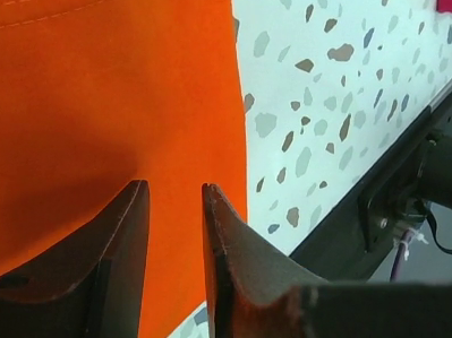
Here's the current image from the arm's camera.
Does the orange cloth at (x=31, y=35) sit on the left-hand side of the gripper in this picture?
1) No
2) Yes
2
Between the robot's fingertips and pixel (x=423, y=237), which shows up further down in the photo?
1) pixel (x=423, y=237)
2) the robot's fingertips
1
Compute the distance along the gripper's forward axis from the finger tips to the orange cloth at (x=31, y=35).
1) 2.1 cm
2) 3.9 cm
1
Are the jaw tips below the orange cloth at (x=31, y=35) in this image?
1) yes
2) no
1
